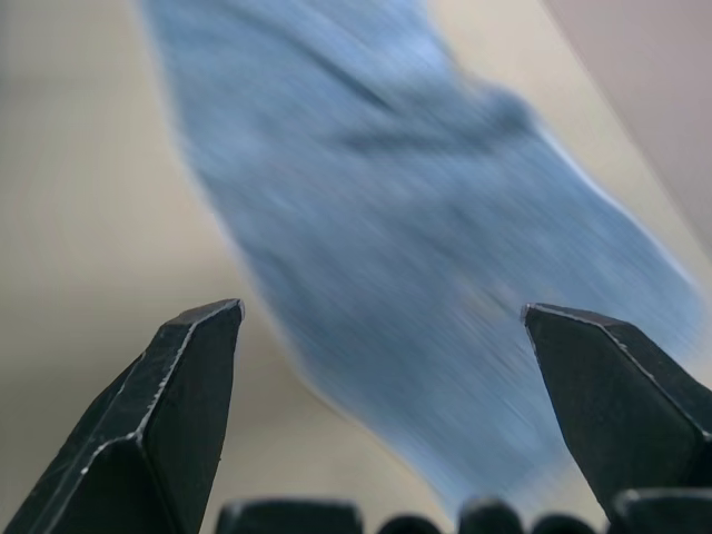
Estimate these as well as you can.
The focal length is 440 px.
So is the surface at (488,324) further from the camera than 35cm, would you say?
No

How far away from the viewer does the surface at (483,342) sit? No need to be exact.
21cm

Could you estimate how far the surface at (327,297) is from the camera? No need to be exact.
20cm

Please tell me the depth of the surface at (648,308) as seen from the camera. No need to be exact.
23cm

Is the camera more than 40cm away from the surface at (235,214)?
No

